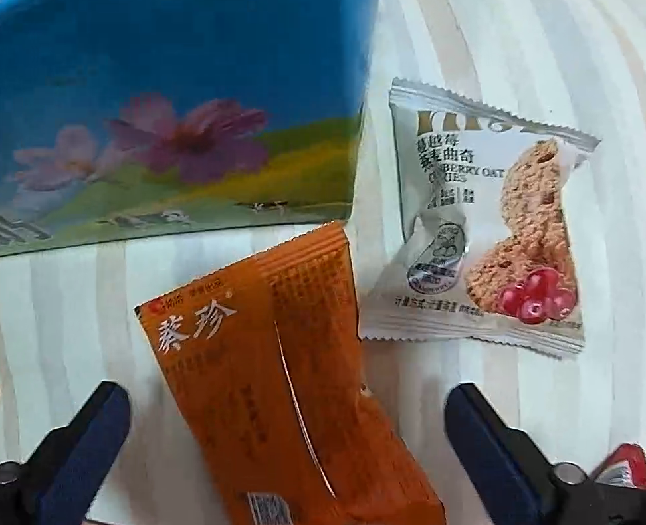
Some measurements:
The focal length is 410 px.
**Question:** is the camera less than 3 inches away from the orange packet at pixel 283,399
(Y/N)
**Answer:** N

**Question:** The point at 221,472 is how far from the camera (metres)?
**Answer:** Around 0.143 metres.

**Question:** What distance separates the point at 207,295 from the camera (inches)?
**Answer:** 5.7 inches or so.

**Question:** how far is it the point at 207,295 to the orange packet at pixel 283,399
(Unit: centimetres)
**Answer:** Close to 4.7 centimetres.

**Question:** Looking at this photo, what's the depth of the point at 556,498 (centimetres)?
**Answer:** Roughly 6.3 centimetres from the viewpoint.

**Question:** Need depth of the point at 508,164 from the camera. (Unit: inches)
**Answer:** 5.3 inches or so.

